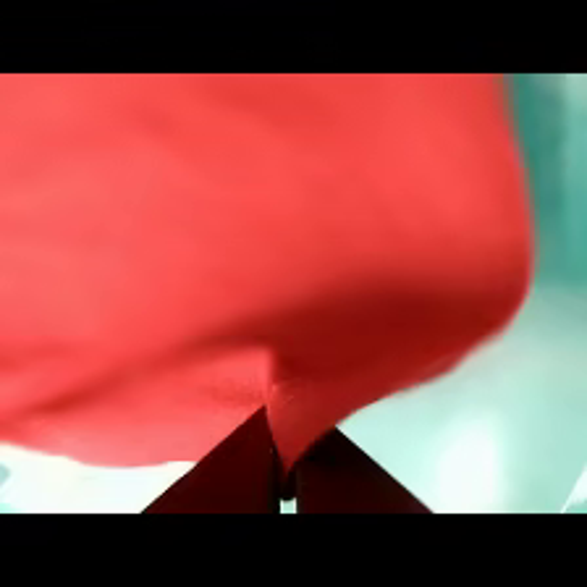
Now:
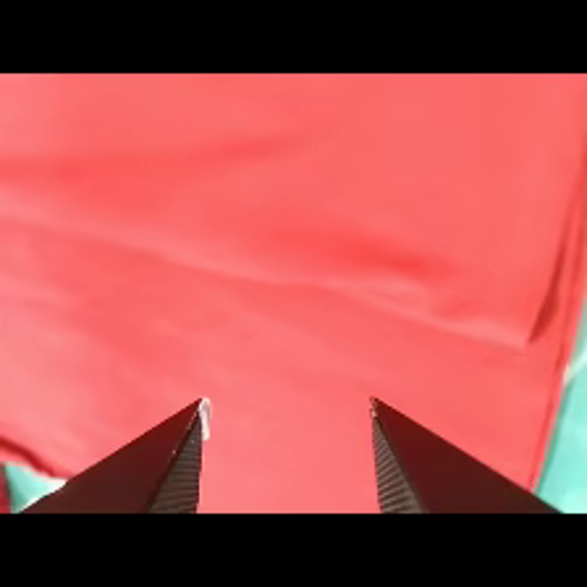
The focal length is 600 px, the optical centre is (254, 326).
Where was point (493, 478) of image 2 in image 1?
on the gripper
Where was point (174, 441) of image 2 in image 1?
on the gripper
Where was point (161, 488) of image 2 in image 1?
on the gripper
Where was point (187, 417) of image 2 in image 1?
on the gripper
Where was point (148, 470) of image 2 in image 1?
on the gripper
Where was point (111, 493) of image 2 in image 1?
on the gripper
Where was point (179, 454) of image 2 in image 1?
on the gripper
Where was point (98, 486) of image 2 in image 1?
on the gripper
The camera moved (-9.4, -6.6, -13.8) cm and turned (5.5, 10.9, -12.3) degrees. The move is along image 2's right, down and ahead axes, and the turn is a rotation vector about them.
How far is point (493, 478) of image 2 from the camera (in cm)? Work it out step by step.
Match in image 1: it moves with the camera, so can't triangulate
Depth ≈ 11.5 cm
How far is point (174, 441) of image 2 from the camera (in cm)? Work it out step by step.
Match in image 1: it moves with the camera, so can't triangulate
Depth ≈ 13.6 cm
